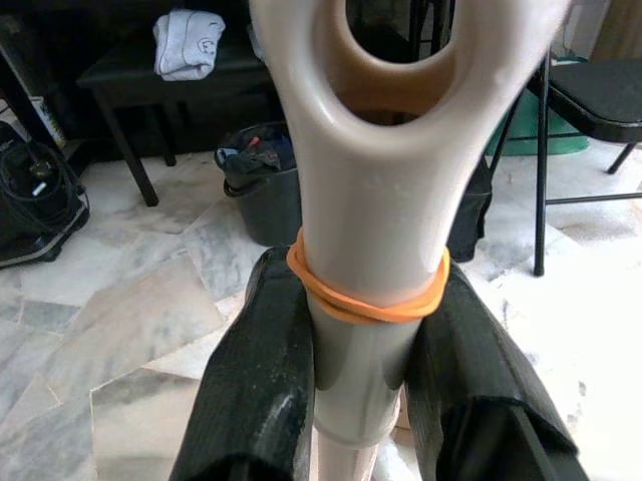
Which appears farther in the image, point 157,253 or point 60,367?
point 157,253

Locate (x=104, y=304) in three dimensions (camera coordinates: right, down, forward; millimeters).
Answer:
(-570, 171, 1061)

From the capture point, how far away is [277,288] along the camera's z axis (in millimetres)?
76

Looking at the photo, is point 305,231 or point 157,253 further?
point 157,253

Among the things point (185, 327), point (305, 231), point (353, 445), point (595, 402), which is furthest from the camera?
point (185, 327)

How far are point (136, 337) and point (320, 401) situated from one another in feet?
3.322

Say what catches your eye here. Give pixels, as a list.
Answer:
- cream broom handle [376,252]
- orange rubber band [346,302]

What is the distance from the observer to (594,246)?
108.4 cm

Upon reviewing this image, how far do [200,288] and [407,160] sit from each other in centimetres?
108.0

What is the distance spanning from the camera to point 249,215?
3.620ft

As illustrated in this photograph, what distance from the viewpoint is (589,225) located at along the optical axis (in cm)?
114.1

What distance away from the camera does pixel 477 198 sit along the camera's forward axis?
912 mm

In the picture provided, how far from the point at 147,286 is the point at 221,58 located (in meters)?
0.629

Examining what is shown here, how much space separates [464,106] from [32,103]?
175.1cm

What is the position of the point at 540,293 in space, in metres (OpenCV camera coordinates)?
(0.518, 0.132, 0.982)

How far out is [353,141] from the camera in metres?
0.060

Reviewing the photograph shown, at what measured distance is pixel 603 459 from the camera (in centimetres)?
71.4

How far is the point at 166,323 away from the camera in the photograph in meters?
1.000
